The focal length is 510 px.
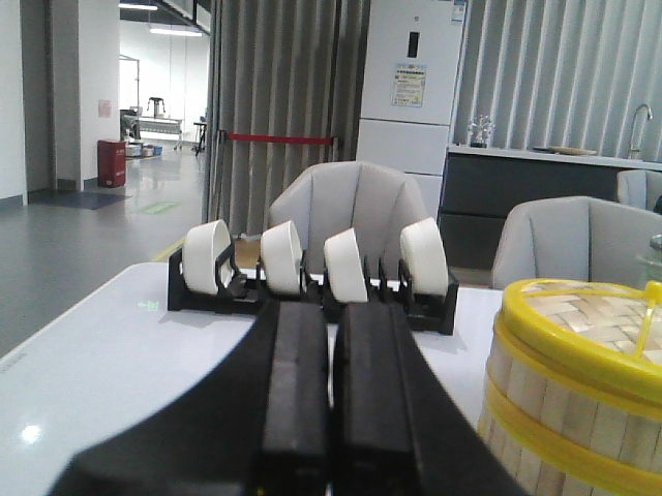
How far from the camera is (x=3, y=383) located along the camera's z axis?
0.497 meters

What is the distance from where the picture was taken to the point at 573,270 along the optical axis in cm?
108.2

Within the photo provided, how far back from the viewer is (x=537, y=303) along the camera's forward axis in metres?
0.414

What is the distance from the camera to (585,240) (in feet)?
3.651

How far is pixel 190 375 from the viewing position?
1.791 ft

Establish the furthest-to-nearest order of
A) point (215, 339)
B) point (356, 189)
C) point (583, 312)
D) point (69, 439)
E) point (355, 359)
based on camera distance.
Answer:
1. point (356, 189)
2. point (215, 339)
3. point (69, 439)
4. point (583, 312)
5. point (355, 359)

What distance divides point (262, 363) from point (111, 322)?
0.639 meters

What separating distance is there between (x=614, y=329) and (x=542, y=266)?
0.743 m

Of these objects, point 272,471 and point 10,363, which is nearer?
point 272,471

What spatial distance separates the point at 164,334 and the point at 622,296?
19.86 inches

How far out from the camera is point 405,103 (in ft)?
10.453

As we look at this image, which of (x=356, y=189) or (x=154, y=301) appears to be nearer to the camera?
(x=154, y=301)

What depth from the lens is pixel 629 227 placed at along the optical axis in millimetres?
1056

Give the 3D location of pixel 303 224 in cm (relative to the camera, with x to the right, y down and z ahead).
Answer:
(-8.7, -0.1, 154.9)

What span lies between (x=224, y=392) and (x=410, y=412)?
0.097 feet

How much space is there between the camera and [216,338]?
25.18 inches

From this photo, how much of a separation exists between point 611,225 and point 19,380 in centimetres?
108.4

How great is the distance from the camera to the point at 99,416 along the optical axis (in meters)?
0.458

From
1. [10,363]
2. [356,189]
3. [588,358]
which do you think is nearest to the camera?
[588,358]

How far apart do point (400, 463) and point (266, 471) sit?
0.019m

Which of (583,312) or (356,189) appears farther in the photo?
(356,189)

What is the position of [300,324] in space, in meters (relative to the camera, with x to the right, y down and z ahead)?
(-0.006, 0.020, 0.104)

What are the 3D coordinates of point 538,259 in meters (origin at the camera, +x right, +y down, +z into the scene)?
(0.433, 0.073, 1.070)
